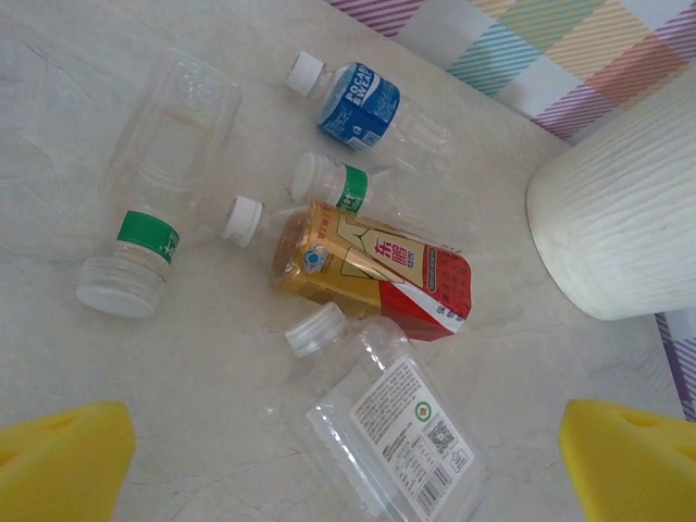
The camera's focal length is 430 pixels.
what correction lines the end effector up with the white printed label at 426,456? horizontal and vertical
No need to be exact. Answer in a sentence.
The alignment correction needed for the white printed label at 426,456 in the gripper frame is 53 mm to the right and 153 mm down.

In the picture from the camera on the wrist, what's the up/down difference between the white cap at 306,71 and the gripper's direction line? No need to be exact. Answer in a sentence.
For the arm to point straight at the white cap at 306,71, its up/down shift in the gripper's own frame is 60 mm up.

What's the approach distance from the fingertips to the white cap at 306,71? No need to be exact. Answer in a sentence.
The fingertips would draw level with the white cap at 306,71 after a forward move of 309 mm.

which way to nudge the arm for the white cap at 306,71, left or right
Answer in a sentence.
Relative to my fingers, the white cap at 306,71 is on my left.

